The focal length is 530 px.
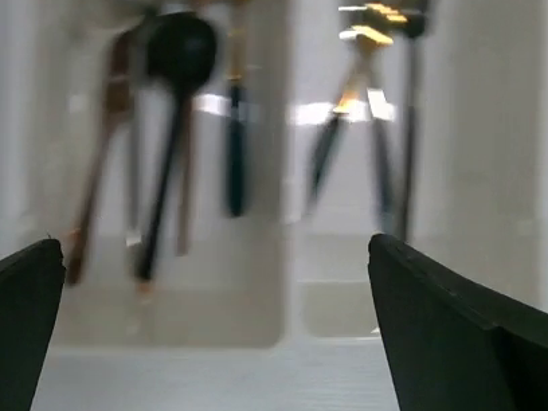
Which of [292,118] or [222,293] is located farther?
[222,293]

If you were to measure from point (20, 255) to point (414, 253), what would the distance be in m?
0.09

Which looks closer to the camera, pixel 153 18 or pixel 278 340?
pixel 278 340

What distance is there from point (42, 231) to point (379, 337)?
0.19 meters

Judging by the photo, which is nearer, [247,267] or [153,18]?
[153,18]

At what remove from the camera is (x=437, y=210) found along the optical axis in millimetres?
379

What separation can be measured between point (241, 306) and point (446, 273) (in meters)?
0.23

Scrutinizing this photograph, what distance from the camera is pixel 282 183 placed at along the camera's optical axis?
27.0 cm

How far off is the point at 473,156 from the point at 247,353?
0.20 m

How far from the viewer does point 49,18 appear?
0.27 m

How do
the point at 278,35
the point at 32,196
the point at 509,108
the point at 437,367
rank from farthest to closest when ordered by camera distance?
the point at 509,108 > the point at 278,35 > the point at 32,196 > the point at 437,367

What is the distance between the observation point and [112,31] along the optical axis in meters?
0.31

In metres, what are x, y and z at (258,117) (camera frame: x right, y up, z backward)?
(-0.010, 0.058, -0.346)

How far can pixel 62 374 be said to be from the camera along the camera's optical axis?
1.118 feet

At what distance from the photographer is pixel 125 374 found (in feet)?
1.14

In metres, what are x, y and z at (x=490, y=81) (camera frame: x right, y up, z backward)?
(0.136, 0.078, -0.340)

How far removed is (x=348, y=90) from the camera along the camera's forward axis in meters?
0.36

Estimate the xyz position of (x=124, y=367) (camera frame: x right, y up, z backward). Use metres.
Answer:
(-0.099, -0.107, -0.348)

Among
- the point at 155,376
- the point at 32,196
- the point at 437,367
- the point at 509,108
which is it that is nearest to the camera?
the point at 437,367

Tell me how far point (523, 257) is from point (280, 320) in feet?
0.48

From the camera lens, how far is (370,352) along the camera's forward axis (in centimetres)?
37.8

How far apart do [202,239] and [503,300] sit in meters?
0.26

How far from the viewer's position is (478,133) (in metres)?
0.35
